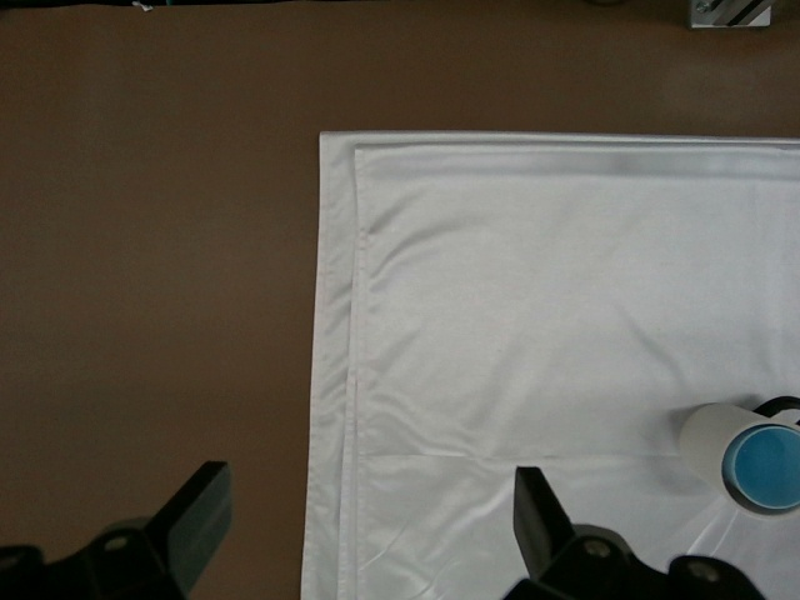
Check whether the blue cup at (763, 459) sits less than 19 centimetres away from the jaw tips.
No
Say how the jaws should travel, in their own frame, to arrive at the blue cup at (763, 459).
Right by 34.2 centimetres, down by 10.4 centimetres and forward by 27.2 centimetres
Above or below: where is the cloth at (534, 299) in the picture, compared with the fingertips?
Above
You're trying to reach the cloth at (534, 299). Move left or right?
Right
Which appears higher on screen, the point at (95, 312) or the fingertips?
The point at (95, 312)
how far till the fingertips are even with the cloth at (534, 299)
38.0 centimetres
